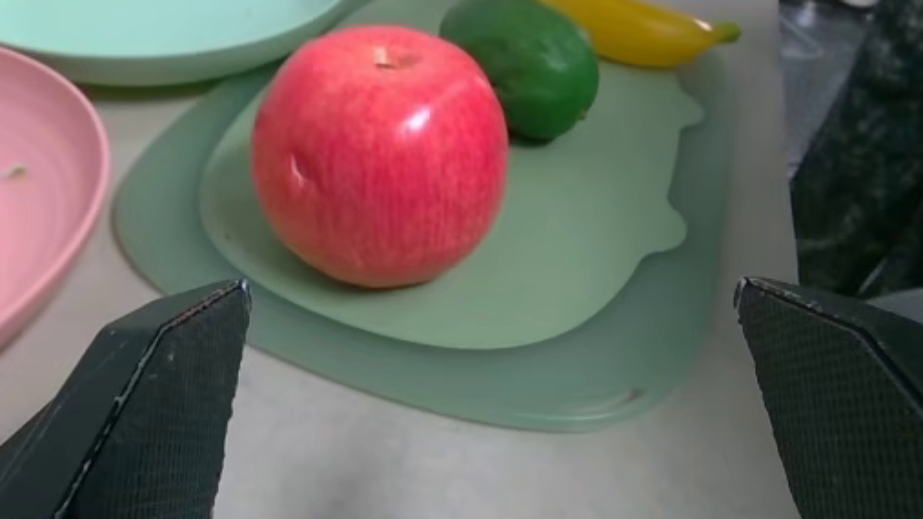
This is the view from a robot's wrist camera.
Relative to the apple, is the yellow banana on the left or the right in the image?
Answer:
Right.
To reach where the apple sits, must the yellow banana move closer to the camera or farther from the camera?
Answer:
Closer.
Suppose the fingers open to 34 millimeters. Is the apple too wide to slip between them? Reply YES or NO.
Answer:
YES.
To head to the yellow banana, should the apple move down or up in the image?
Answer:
Up.
